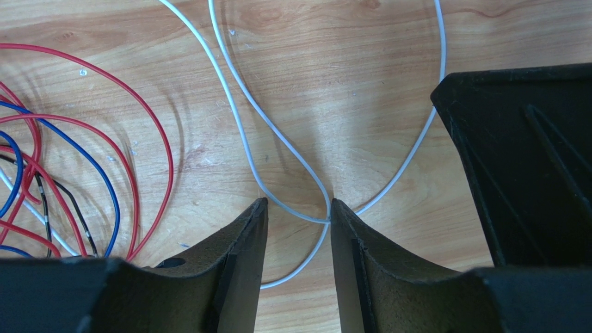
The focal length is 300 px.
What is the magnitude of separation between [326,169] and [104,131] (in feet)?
0.353

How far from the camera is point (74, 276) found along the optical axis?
3.2cm

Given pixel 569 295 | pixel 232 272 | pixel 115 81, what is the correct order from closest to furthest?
pixel 569 295 → pixel 232 272 → pixel 115 81

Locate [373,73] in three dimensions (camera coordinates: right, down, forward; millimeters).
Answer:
(35, -46, 144)

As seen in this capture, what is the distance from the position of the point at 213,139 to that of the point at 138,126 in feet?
0.116

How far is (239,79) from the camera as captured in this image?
0.454ft

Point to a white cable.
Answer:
[290, 147]

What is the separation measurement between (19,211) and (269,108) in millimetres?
132

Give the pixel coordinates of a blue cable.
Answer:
[111, 188]

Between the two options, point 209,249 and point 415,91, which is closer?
point 209,249

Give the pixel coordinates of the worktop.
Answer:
[361,42]

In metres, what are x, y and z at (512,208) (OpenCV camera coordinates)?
(0.062, 0.011, 0.086)

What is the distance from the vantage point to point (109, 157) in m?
0.143

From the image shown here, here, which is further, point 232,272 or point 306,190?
point 306,190

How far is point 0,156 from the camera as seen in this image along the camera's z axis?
138mm

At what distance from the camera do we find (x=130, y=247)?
149mm

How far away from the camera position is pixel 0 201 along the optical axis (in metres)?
0.143

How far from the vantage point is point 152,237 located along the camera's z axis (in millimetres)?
153

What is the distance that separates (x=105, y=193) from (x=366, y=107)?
13.5 centimetres

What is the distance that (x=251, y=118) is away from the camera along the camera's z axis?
14.4 centimetres
